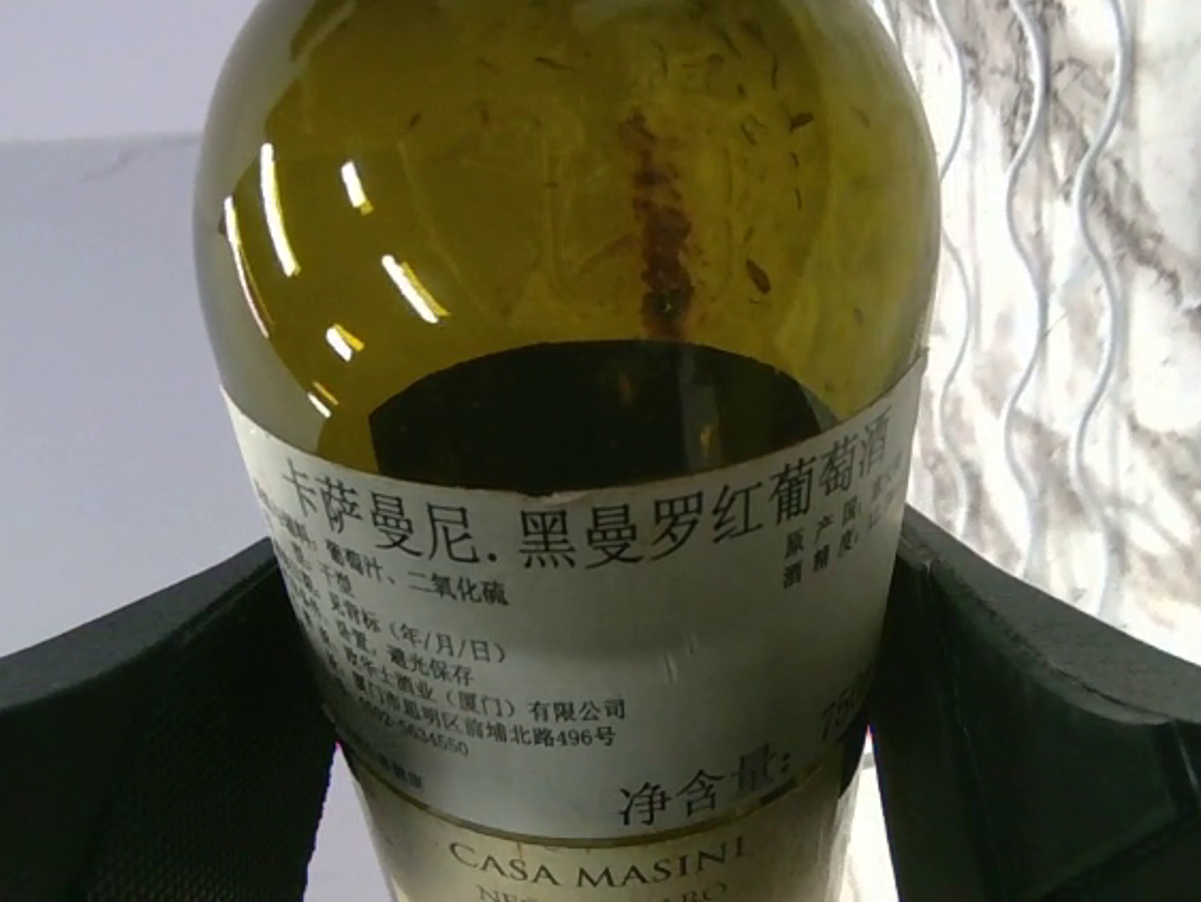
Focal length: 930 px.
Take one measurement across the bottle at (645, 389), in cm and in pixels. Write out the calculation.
Physical size ≈ 6.1 cm
Edge pixels: (225, 389), (917, 389)
Apparent size = 917 - 225 = 692 px
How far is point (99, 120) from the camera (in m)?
0.676
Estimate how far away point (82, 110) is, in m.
0.663
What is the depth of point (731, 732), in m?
0.089
